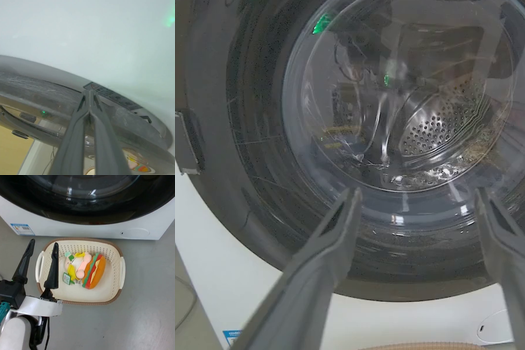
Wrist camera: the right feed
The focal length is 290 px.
the spot at pixel (200, 171) depth from viewpoint - 12.6in.
the spot at pixel (488, 207) depth from viewpoint - 3.3in.
the spot at pixel (288, 210) depth from viewpoint - 14.1in.
the spot at pixel (311, 205) depth from viewpoint - 14.5in.
the spot at pixel (502, 91) depth from viewpoint - 12.6in.
the spot at pixel (184, 9) depth from viewpoint - 10.1in.
the spot at pixel (484, 325) depth value - 18.8in.
